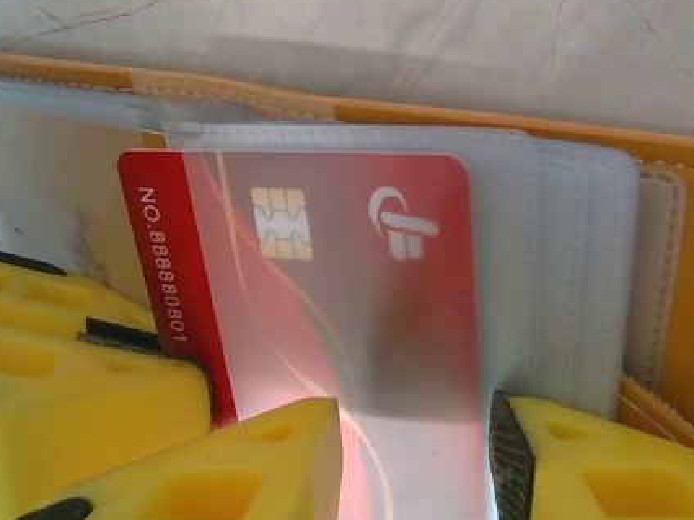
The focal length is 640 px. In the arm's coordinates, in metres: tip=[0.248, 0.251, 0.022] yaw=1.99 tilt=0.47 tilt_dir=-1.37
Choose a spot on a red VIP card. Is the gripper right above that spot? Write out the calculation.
Red VIP card: pixel (308, 274)
Going straight down, the gripper lands at: (428, 418)
Offset right in the image ≈ -0.018 m
Offset up in the image ≈ 0.021 m
Image right, in the arm's axes = (cos(yaw), sin(yaw)) = (cos(1.99), sin(1.99)) = (-0.407, 0.913)
Image up, in the arm's axes = (-sin(yaw), cos(yaw)) = (-0.913, -0.407)
Move = offset right × image right + offset up × image up = -0.018 × (-0.407, 0.913) + 0.021 × (-0.913, -0.407) = (-0.012, -0.025) m
Goal = tip + move = (0.248, 0.251) + (-0.012, -0.025) = (0.236, 0.226) m
Length of the move = √((-0.012)² + (-0.025)²) = 0.028 m
Lined up (within 0.02 m)? 0.028 ≥ 0.02, so no
